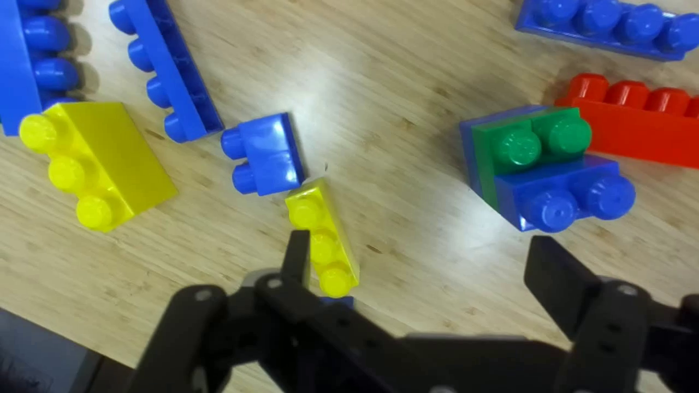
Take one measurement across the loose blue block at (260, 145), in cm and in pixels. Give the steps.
Actual size ≈ 6.4 cm
Endpoints: (253, 119), (274, 193)
Size in pixels = sqrt((274 - 253)^2 + (193 - 119)^2) = 77 px
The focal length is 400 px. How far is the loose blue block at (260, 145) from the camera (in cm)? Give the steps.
Distance = focal length * actual size / size in pixels = 400 * 6.4 / 77 = 33.2 cm
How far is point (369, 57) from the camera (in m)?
0.340
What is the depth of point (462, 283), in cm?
39.6
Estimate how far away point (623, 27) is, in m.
0.296
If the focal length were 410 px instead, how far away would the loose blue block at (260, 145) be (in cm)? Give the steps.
Distance = focal length * actual size / size in pixels = 410 * 6.4 / 77 = 34.1 cm
